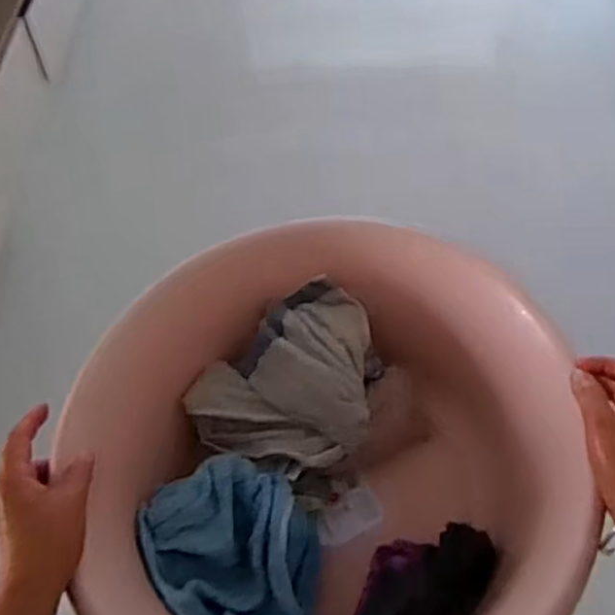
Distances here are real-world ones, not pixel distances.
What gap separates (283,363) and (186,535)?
0.167 meters

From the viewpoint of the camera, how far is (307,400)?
0.674 m

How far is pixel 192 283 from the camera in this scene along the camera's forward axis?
70.0 centimetres

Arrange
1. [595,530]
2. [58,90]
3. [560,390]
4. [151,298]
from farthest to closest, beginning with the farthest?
[58,90] → [151,298] → [560,390] → [595,530]

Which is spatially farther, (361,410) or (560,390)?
(361,410)

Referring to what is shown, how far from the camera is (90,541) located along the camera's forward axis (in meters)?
0.546

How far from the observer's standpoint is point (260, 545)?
636mm

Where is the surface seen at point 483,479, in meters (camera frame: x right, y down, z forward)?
(0.173, 0.165, 0.705)

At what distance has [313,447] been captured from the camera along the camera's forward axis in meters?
0.688

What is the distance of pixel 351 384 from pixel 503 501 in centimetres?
18.0

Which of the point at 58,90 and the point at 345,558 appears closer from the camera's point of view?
the point at 345,558

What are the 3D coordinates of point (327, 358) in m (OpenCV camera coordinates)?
(0.021, 0.048, 0.690)

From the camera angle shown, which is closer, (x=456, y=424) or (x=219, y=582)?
(x=219, y=582)

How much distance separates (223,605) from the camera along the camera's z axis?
62.1 cm

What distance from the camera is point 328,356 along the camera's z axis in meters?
0.691

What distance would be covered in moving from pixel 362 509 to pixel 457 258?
26.5 cm

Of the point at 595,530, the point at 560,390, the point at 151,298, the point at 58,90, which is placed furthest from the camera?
the point at 58,90

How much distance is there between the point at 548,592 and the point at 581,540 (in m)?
0.042

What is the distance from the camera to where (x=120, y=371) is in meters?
0.649

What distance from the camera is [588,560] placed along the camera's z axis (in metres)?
0.505

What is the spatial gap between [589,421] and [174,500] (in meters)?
0.350

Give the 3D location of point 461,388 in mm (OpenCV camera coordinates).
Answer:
(156, 79, 714)

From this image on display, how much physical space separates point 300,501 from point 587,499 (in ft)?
0.872
